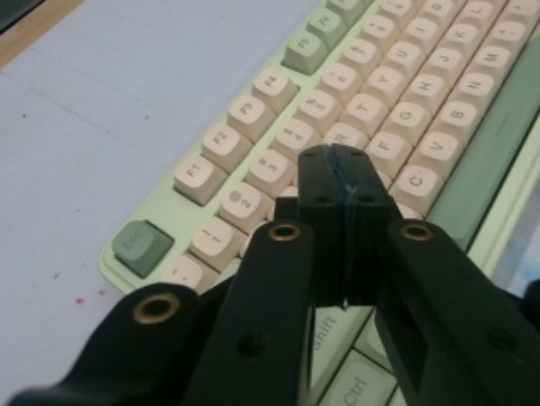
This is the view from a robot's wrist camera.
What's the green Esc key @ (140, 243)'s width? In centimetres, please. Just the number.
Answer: 2
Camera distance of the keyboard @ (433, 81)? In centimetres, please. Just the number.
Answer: 17
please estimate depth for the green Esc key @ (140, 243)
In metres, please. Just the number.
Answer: 0.15
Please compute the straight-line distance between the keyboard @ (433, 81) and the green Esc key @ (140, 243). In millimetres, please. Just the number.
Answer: 145
